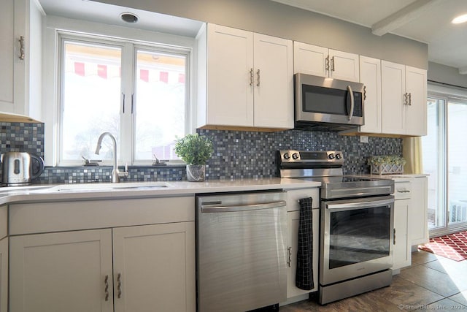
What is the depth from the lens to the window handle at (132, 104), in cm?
207.8
